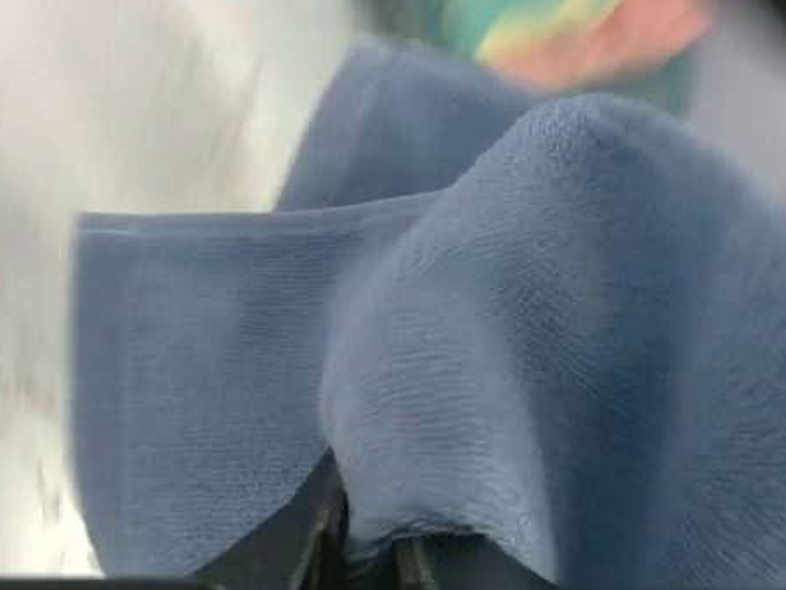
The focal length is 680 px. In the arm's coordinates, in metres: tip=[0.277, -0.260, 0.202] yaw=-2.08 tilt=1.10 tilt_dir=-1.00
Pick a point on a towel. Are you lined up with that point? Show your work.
Towel: at (563, 337)
Spot straight below the gripper: (63, 427)
Gap right in the image ≈ 0.023 m
Gap up in the image ≈ 0.026 m
Image right, in the arm's axes = (cos(yaw), sin(yaw)) = (cos(-2.08), sin(-2.08)) = (-0.487, -0.873)
Image up, in the arm's axes = (-sin(yaw), cos(yaw)) = (0.873, -0.487)
Move = gap right × image right + gap up × image up = 0.023 × (-0.487, -0.873) + 0.026 × (0.873, -0.487) = (0.011, -0.033) m
New position = tip + move = (0.277, -0.260) + (0.011, -0.033) = (0.288, -0.293) m
Distance to move = √(0.011² + (-0.033)²) = 0.035 m
Lined up (within 0.02 m)? 0.035 ≥ 0.02, so no
